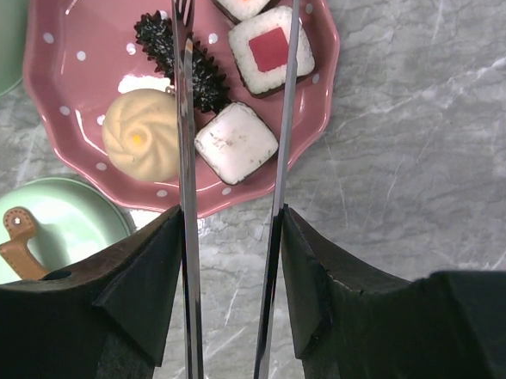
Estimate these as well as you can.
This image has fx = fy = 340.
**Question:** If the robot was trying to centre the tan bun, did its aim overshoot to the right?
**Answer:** yes

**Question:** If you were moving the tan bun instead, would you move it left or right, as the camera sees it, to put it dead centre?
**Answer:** right

